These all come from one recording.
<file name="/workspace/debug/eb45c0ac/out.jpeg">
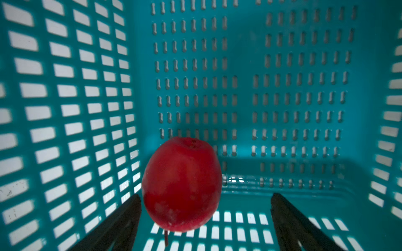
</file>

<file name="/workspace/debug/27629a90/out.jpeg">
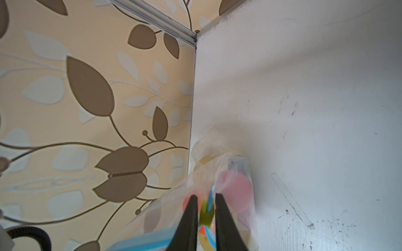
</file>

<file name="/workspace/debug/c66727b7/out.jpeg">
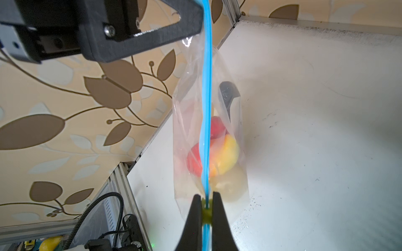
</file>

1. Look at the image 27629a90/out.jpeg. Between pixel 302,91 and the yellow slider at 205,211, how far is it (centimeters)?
25 centimeters
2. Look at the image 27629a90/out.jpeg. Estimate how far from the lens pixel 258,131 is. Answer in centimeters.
30 centimeters
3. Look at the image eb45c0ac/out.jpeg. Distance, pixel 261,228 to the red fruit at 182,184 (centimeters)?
9 centimeters
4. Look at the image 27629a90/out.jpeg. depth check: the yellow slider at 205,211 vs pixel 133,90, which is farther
pixel 133,90
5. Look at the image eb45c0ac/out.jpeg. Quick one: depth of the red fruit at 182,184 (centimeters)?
9 centimeters
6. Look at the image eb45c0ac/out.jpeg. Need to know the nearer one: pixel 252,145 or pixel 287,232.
pixel 287,232
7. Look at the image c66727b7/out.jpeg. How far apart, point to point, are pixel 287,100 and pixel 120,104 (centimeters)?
50 centimeters
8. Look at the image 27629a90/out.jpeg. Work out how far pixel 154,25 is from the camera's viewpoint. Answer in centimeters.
48 centimeters
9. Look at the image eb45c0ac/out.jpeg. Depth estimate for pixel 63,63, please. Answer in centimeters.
8 centimeters
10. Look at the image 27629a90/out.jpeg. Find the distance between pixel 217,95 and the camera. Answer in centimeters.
41 centimeters
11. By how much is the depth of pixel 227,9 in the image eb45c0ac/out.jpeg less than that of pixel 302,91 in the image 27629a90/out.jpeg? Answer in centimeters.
13 centimeters
